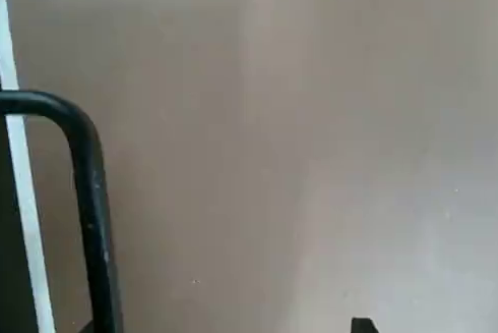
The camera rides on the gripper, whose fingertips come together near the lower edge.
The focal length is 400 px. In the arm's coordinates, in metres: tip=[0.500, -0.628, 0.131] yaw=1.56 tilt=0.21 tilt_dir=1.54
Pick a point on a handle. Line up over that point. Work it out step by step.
Handle: pixel (88, 240)
Where the gripper would land: (211, 243)
Error right in the picture: about -0.046 m
Error up in the picture: about 0.044 m
Picture right, in the arm's axes = (cos(yaw), sin(yaw)) = (cos(1.56), sin(1.56)) = (0.011, 1.000)
Picture up, in the arm's axes = (-sin(yaw), cos(yaw)) = (-1.000, 0.011)
Move = error right * picture right + error up * picture up = -0.046 * (0.011, 1.000) + 0.044 * (-1.000, 0.011) = (-0.045, -0.046) m
Target = tip + move = (0.500, -0.628) + (-0.045, -0.046) = (0.455, -0.674) m
Distance to move = sqrt((-0.045)^2 + (-0.046)^2) = 0.064 m
Lined up already (within 0.02 m)? 0.064 >= 0.02, so no
